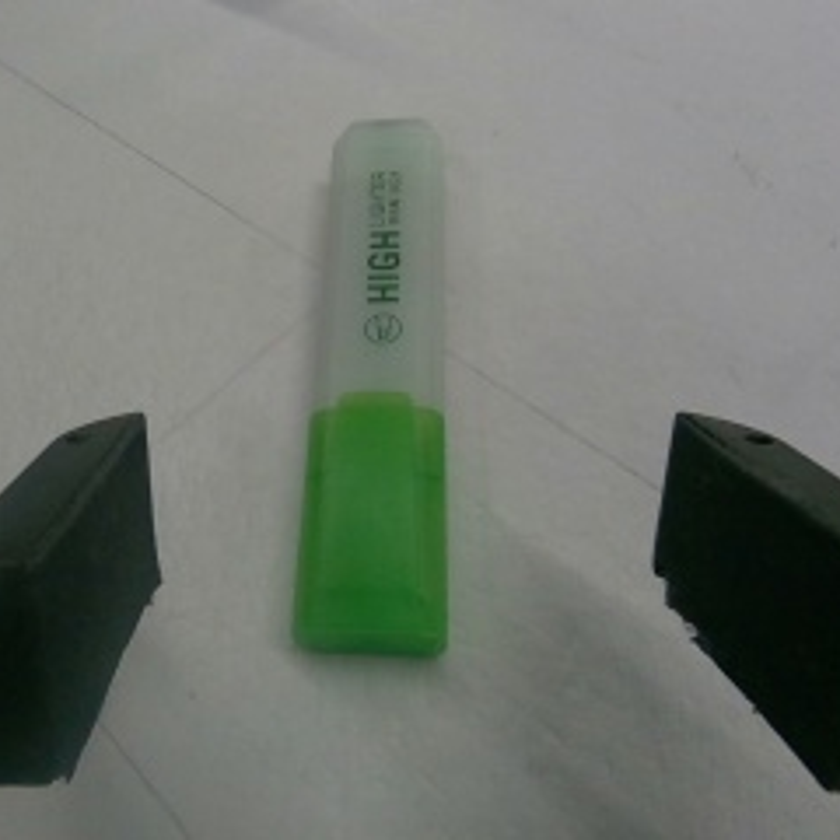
Query: What would you say the width of the green highlighter seen at x=372, y=551 is in metres? Round it. Answer in JSON.
Result: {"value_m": 0.02}
